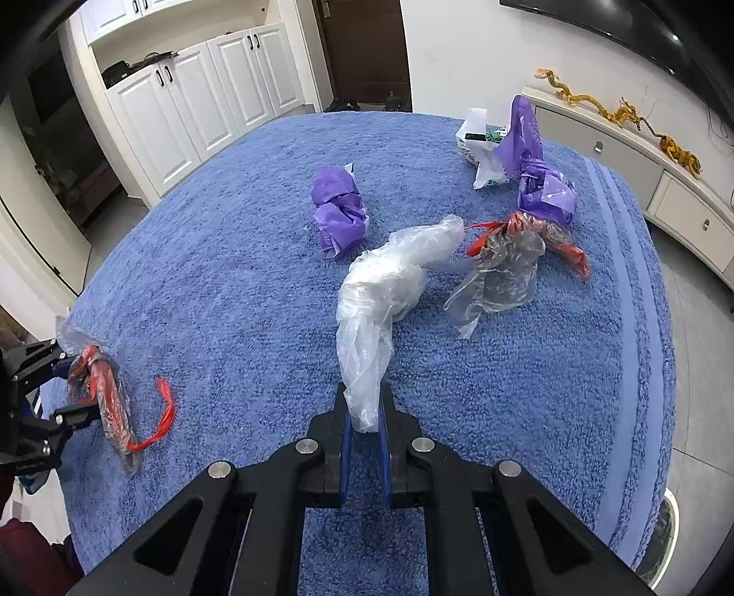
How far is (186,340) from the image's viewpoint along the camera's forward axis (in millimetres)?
158

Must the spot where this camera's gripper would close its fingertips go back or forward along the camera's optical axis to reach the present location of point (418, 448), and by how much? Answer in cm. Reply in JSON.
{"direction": "back", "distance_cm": 5.7}

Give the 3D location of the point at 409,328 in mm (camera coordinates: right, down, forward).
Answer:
(23, 4, 137)

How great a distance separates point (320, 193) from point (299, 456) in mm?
166

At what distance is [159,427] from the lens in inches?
4.95

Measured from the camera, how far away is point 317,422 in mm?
88

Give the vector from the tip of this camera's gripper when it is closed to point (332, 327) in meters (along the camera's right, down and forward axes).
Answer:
(-0.017, -0.032, 0.018)

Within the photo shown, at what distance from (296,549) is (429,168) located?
266mm

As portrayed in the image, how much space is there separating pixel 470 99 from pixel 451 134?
3.993 feet

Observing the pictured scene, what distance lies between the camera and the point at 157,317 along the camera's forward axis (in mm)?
174

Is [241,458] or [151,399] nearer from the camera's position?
[241,458]

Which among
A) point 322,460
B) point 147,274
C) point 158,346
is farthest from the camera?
point 147,274

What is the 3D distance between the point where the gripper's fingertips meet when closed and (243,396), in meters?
0.062

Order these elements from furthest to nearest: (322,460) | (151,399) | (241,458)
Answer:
1. (151,399)
2. (241,458)
3. (322,460)

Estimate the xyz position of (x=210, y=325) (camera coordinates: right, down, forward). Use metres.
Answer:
(-0.096, 0.004, 0.161)

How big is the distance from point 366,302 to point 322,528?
98 mm

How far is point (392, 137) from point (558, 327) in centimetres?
26.9

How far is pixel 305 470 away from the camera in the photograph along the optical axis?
6.7cm

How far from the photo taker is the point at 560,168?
0.211 m

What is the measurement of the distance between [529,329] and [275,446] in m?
0.135

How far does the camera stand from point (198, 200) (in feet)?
0.876

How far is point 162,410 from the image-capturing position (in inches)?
5.20

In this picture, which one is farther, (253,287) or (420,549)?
(253,287)

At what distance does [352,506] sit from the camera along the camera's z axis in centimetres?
9.7

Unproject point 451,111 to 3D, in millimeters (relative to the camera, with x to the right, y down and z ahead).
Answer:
(460, -1075, 1117)

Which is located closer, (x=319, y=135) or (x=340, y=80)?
(x=319, y=135)

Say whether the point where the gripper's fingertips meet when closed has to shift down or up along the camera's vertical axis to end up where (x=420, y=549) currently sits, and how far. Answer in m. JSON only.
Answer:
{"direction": "down", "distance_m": 0.055}
